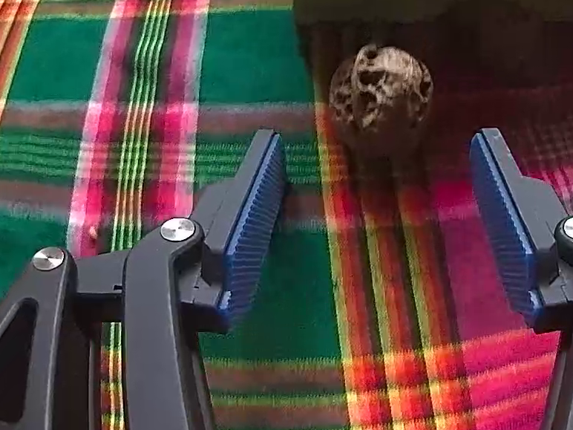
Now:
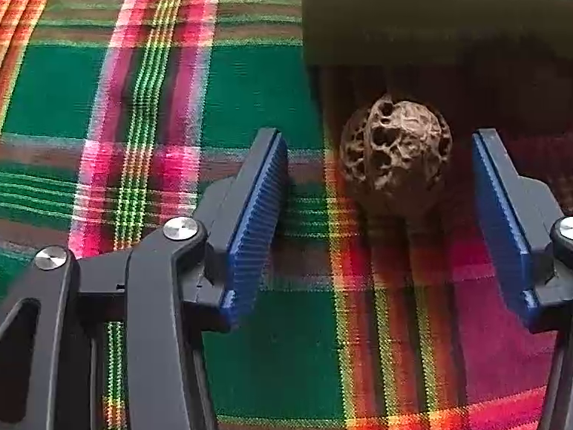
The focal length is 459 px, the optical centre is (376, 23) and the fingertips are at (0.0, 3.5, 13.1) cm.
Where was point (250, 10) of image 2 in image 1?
out of view
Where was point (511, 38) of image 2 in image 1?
[486, 0]
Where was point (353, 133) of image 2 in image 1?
[341, 80]
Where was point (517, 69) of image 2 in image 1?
[494, 30]
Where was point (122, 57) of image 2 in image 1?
[123, 26]
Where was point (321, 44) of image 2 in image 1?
[310, 4]
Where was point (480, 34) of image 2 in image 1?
out of view
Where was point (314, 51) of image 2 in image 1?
[303, 11]
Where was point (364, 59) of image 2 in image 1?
[350, 15]
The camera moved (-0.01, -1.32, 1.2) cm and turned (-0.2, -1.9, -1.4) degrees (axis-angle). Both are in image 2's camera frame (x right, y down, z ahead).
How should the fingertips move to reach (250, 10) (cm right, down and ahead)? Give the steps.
Same point in image 1: out of view, so can't triangulate
Depth by eye ≈ 15.7 cm
Right of the camera = (x − centre x) × depth / focal length = (250 − 376) × 15.7 / 459 = -4.3 cm
Down from the camera = (y − centre y) × depth / focal length = (10 − 23) × 15.7 / 459 = -0.4 cm
Offset = (right, down, depth) − fingertips = (-4.3, -0.4, 15.7) − (0.0, 3.5, 13.1) = (-4.3, -3.9, 2.6) cm
Between the fingers? no
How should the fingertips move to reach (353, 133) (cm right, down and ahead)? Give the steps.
Same point in image 1: (341, 80)
Lens distortion: small
With the camera's turn undone = (341, 80) rotated by (0.2, 1.9, 1.4) degrees = (355, 78)
Disparity in y = 78 − 133 = -55 px
Pixels from centre = 78 − 23 = 55 px
Depth = (focal length × move down − pixels from centre × move ahead) / disparity = (459 × (-1.32) − 55 × 1.2) / (-55) = (-605.88 − 66) / (-55) = -671.88 / (-55) = 12.2 cm
Right of the camera = (x − centre x) × depth / focal length = (353 − 376) × 12.2 / 459 = -0.6 cm
Down from the camera = (y − centre y) × depth / focal length = (133 − 23) × 12.2 / 459 = 2.9 cm
Offset = (right, down, depth) − fingertips = (-0.6, 2.9, 12.2) − (0.0, 3.5, 13.1) = (-0.6, -0.6, -0.9) cm
Between the fingers? yes
